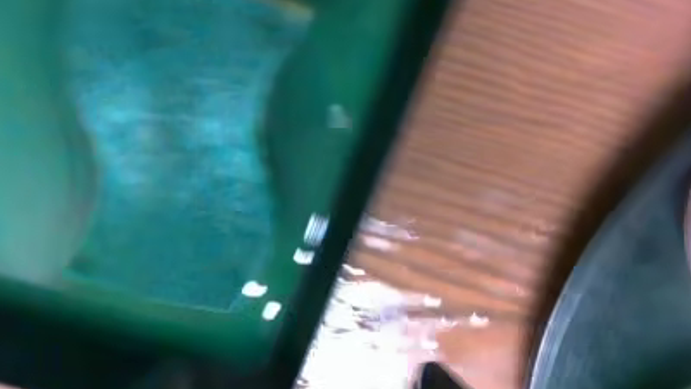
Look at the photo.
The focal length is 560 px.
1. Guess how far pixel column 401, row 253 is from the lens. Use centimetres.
About 24.0 centimetres
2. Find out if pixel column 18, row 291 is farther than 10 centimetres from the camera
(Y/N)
Y
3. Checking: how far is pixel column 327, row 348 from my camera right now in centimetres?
About 25.5 centimetres
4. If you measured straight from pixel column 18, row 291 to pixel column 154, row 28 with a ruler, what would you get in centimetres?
About 13.5 centimetres
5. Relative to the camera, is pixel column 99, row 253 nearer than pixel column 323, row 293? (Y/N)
Y
